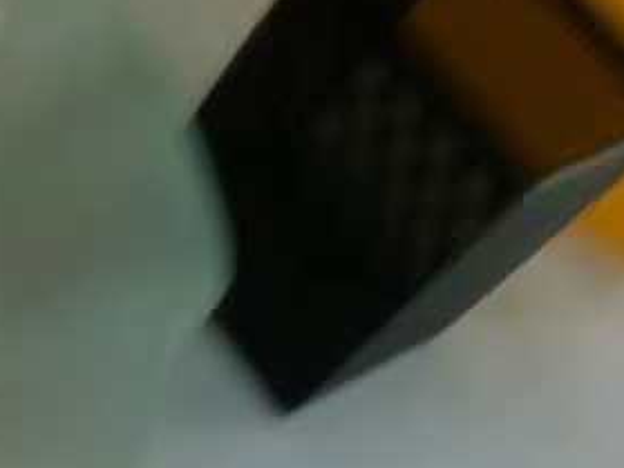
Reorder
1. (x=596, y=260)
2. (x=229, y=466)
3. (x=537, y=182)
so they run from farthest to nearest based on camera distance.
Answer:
1. (x=596, y=260)
2. (x=229, y=466)
3. (x=537, y=182)

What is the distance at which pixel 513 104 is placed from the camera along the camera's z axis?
364 mm

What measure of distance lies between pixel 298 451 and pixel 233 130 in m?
0.093

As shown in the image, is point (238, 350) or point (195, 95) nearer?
point (238, 350)

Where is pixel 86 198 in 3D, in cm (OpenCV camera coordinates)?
(-5.4, -0.8, 32.7)

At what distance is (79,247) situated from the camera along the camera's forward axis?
322 mm

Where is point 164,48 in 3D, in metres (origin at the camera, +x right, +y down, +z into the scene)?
(-0.048, -0.061, 0.442)

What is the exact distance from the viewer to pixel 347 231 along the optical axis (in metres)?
0.323

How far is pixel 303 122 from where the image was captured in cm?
32.1

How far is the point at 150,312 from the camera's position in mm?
309

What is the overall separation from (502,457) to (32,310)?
0.160m

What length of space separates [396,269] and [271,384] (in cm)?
6.6

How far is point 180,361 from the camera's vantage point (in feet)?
1.197

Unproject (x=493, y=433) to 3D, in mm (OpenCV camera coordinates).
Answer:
(52, 58, 417)

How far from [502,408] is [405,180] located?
0.135 metres

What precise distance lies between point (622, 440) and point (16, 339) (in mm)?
215

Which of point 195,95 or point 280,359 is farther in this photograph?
point 195,95

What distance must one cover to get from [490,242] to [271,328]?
0.064 meters

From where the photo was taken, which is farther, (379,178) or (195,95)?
(195,95)

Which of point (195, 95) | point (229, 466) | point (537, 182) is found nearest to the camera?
point (537, 182)

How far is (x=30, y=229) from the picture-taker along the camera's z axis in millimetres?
327

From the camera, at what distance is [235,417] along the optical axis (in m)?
0.364

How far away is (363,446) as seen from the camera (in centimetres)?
38.4
